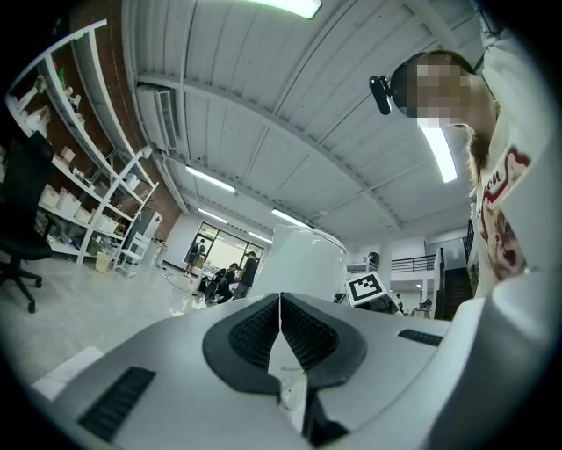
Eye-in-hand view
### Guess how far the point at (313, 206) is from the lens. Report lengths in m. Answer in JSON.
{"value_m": 3.32}

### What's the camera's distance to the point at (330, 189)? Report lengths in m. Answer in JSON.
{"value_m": 2.62}

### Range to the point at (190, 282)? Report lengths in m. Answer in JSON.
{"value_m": 3.18}

